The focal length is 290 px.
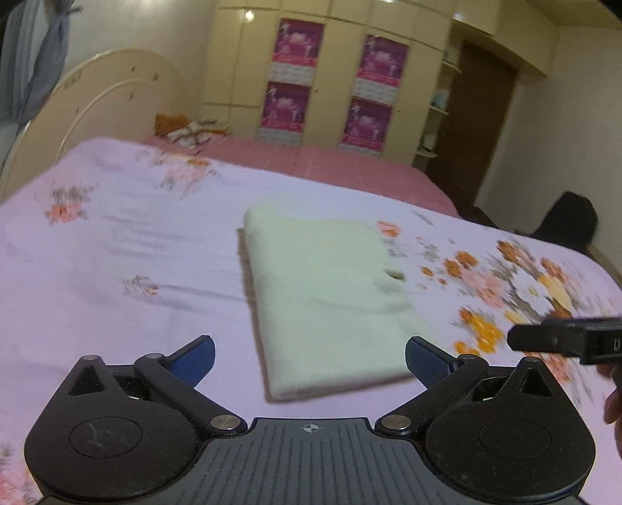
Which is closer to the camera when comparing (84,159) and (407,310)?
(407,310)

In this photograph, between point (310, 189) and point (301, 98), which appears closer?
point (310, 189)

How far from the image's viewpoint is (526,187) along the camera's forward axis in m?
2.284

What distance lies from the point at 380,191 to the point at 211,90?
1754 mm

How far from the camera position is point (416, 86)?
2.015m

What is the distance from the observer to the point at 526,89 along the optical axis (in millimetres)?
2059

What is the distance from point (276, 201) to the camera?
0.512 metres

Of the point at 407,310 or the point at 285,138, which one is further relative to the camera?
the point at 285,138

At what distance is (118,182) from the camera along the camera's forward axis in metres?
0.438

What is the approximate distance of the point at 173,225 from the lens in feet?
1.294

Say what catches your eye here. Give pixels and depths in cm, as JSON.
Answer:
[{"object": "bedspread", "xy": [485, 280], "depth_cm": 46.3}]

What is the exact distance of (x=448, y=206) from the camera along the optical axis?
1.511 meters

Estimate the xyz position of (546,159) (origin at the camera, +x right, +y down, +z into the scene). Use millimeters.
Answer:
(2276, -1082, 1974)

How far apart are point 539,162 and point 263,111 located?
2673 mm

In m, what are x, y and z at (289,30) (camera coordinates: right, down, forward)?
(-0.172, -1.919, 1.736)

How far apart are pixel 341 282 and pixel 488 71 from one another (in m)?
3.339

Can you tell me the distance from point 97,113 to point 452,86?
3.005 metres

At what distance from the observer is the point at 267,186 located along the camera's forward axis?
1.814 feet
